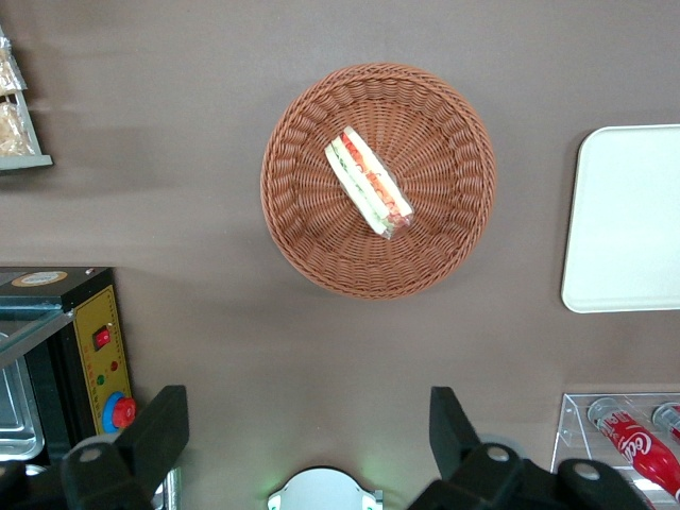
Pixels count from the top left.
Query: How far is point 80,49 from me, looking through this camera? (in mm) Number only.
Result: 518
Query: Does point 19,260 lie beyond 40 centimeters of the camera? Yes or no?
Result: yes
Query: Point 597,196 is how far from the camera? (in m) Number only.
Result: 0.569
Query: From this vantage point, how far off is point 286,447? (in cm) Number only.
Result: 69.2
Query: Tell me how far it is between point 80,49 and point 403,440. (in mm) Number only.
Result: 734
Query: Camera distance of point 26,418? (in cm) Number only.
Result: 53.9
